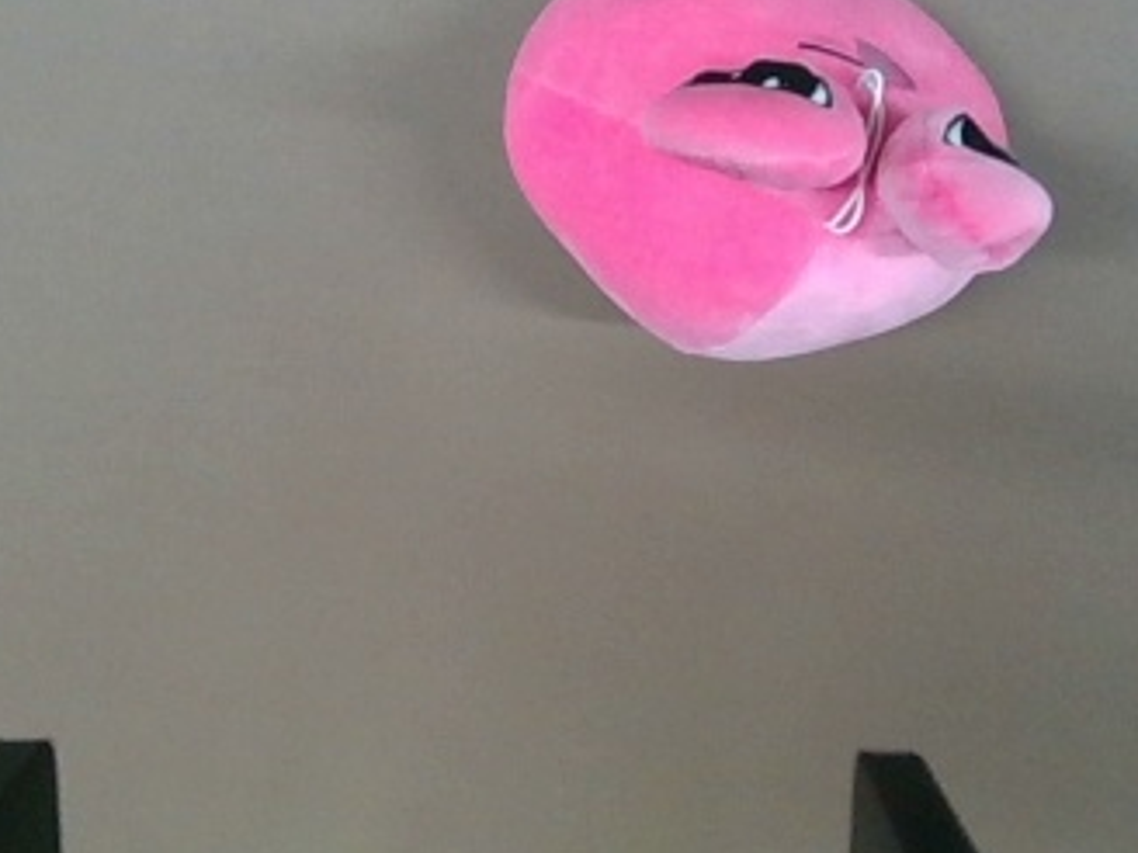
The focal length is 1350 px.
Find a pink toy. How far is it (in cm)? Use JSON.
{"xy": [751, 136], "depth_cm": 37.7}
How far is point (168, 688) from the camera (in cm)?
64.1
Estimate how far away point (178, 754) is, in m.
0.652
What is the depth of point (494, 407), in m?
0.590
